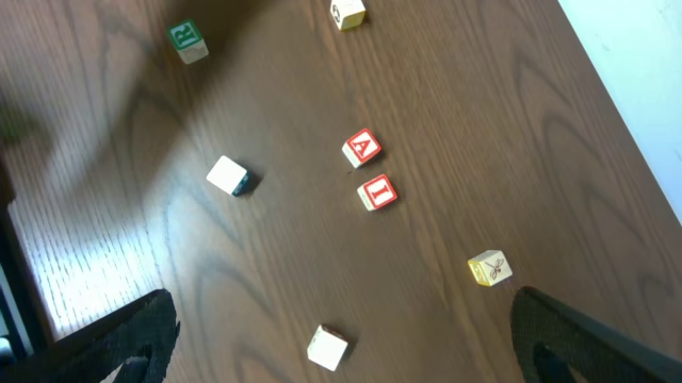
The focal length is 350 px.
Does the block seen at <488, 265> lie left or right of the jaws?
right
How far are the tips of the gripper jaws from the cube seen at <327, 346>? [inches] Digits only.
11.1
With 17 inches more along my pointing direction, would I still be short of the block seen at <488, 265>? Write 1 for yes and 0 for no.
0
